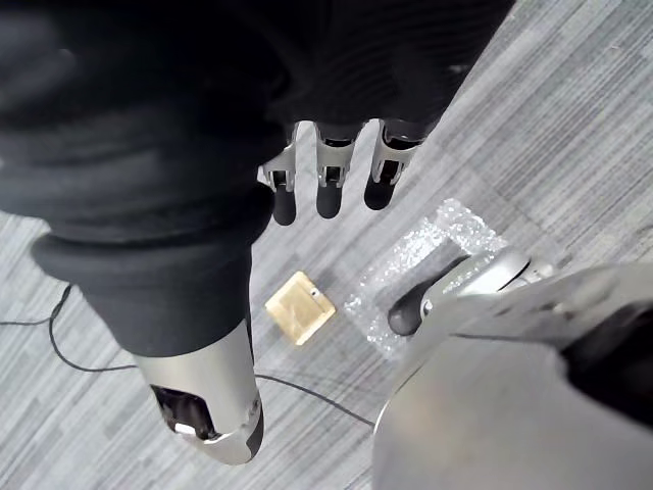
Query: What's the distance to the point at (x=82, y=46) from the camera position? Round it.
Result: About 3 cm
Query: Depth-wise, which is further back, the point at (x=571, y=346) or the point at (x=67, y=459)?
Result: The point at (x=67, y=459)
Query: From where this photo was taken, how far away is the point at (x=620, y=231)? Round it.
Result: About 49 cm
